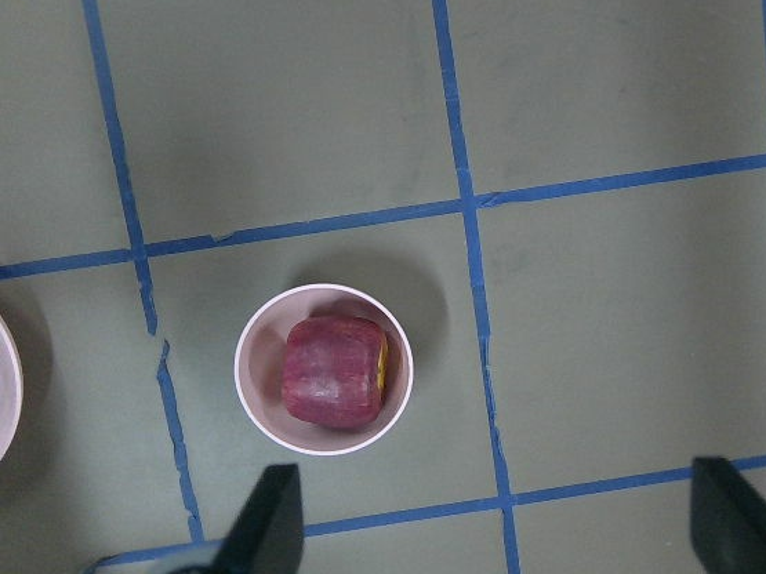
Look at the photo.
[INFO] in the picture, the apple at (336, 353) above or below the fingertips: above
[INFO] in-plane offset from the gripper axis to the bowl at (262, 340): left 14.1 cm, down 3.8 cm
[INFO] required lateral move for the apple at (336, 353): left
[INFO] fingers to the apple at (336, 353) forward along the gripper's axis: 25.4 cm
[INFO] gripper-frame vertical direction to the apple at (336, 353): down
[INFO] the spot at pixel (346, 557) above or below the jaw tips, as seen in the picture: below
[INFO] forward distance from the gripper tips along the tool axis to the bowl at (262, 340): 28.1 cm
